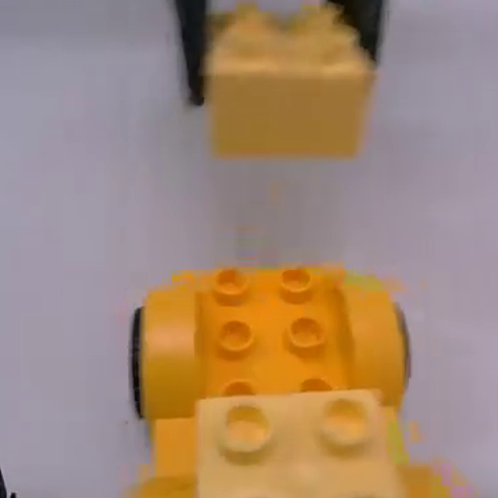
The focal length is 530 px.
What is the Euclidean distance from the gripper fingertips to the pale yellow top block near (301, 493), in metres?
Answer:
0.015 meters.
